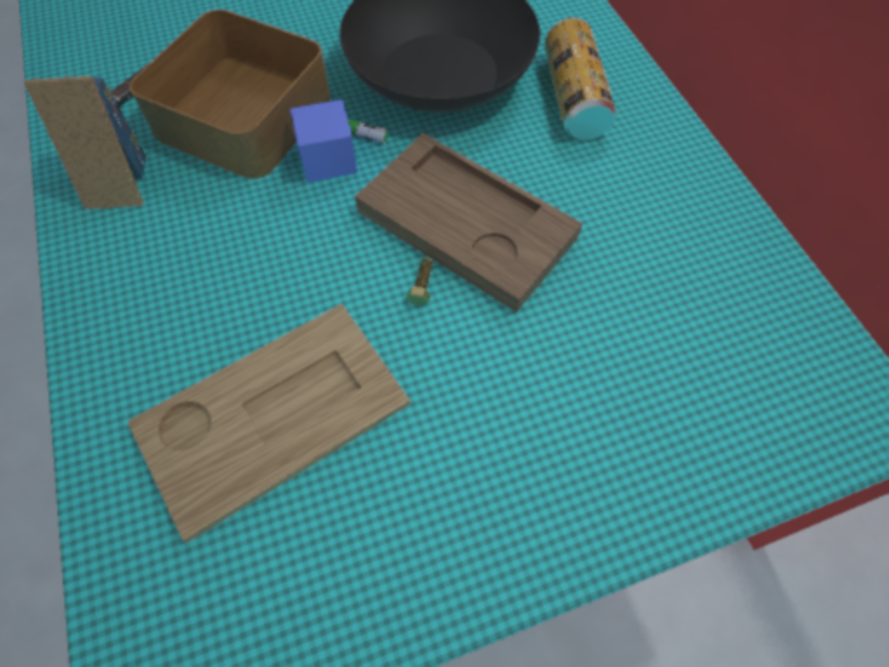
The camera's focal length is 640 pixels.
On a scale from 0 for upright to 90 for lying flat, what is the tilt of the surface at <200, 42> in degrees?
0 degrees
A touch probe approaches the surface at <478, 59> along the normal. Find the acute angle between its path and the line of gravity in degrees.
0 degrees
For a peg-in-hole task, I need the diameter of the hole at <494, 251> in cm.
4cm
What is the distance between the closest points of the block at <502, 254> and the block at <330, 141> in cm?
3cm
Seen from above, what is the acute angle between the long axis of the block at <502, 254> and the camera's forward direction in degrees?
53 degrees
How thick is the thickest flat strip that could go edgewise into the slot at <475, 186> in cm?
4cm
